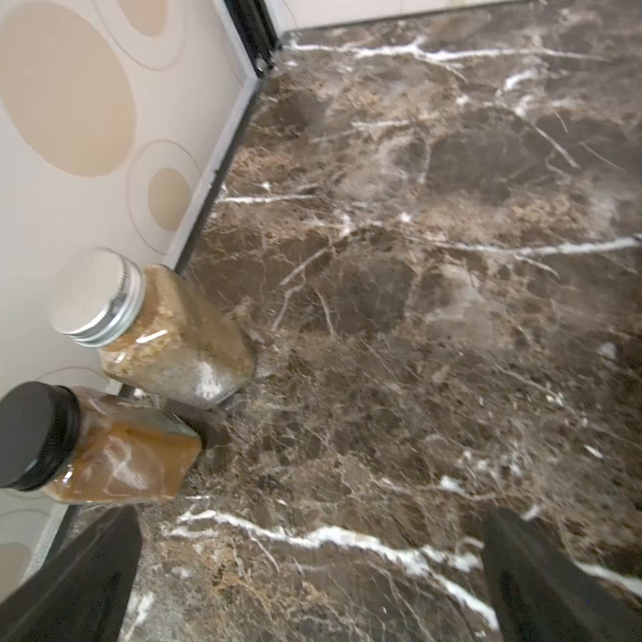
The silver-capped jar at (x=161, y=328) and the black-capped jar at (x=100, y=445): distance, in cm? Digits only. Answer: 5.9
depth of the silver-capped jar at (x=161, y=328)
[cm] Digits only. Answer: 17.4
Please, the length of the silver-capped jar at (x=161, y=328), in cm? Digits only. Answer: 12.0
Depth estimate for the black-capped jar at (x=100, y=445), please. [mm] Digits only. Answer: 171
